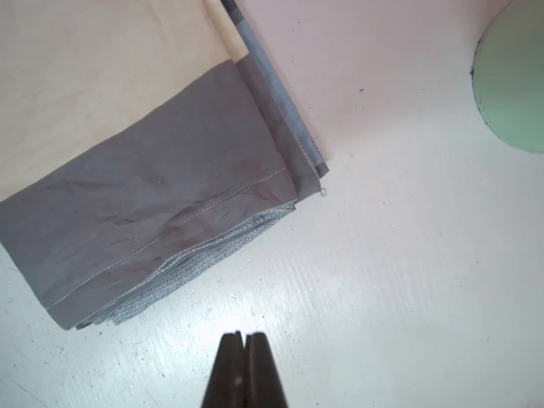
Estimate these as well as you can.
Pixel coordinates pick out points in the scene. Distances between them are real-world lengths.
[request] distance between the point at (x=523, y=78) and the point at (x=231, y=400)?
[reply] 8.8 inches
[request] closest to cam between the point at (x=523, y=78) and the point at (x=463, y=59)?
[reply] The point at (x=523, y=78)
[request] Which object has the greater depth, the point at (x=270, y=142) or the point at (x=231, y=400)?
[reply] The point at (x=270, y=142)
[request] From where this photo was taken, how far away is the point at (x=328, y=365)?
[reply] 9.0 inches
